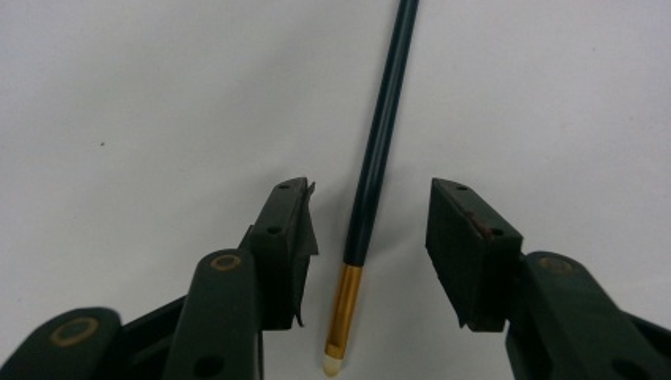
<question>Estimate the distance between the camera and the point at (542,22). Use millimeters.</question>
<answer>~111 millimeters</answer>
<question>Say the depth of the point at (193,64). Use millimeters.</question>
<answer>~118 millimeters</answer>
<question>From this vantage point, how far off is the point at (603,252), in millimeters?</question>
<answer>~119 millimeters</answer>
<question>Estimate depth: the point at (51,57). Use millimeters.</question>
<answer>~120 millimeters</answer>
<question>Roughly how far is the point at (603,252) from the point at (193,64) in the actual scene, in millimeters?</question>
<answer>~157 millimeters</answer>
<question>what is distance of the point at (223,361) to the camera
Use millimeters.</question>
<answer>~47 millimeters</answer>
